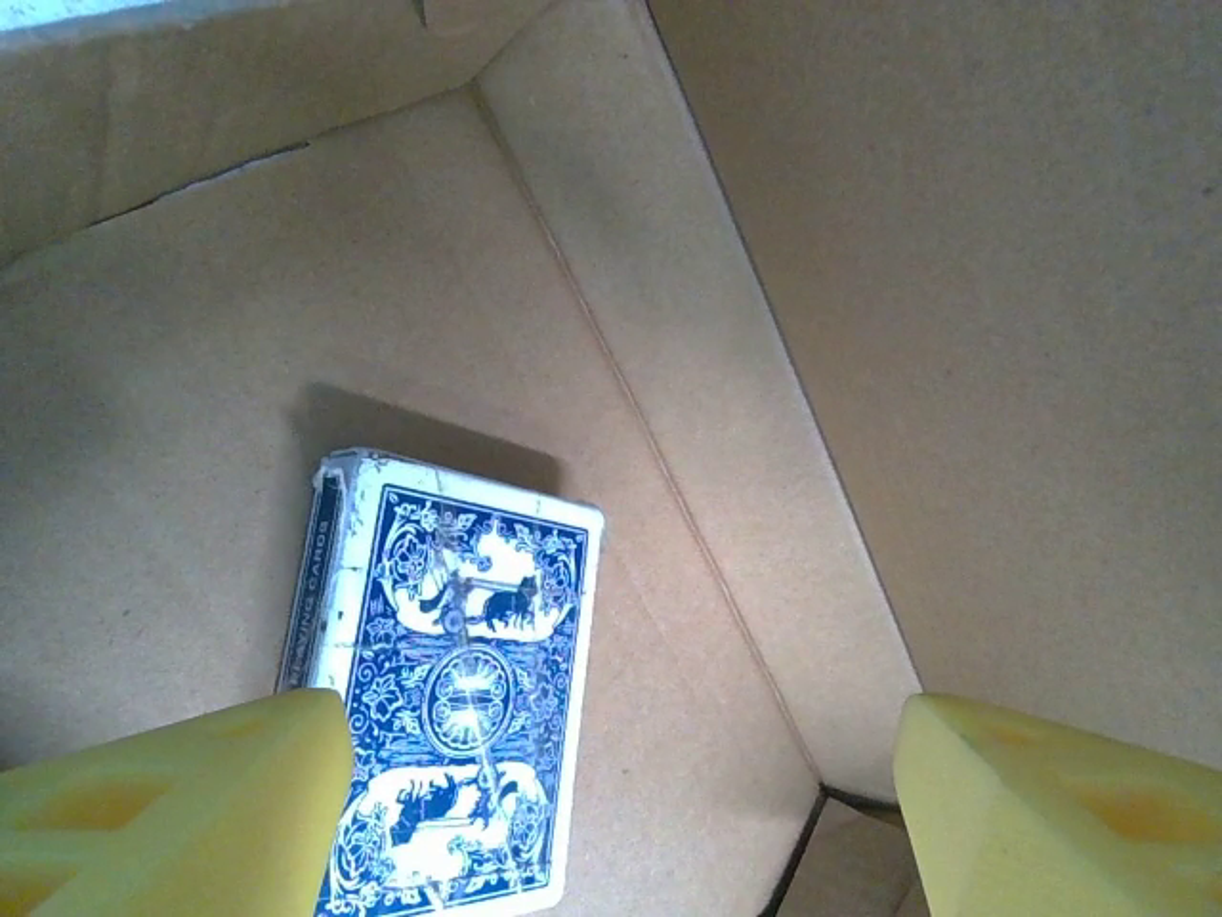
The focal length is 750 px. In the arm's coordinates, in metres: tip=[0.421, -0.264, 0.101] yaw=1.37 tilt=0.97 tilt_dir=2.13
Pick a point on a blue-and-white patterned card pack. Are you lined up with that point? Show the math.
Blue-and-white patterned card pack: at (447, 688)
Where the gripper would land if it went straight down: (370, 673)
Offset right in the picture ≈ 0.017 m
Offset up in the picture ≈ -0.005 m
Picture right, in the arm's axes = (cos(yaw), sin(yaw)) = (cos(1.37), sin(1.37)) = (0.199, 0.980)
Picture up, in the arm's axes = (-sin(yaw), cos(yaw)) = (-0.980, 0.199)
Move = offset right × picture right + offset up × picture up = 0.017 × (0.199, 0.980) + (-0.005) × (-0.980, 0.199) = (0.008, 0.016) m
Goal = tip + move = (0.421, -0.264) + (0.008, 0.016) = (0.429, -0.248) m
Distance to move = √(0.008² + 0.016²) = 0.018 m
Lined up (within 0.02 m)? 0.018 < 0.02, so yes
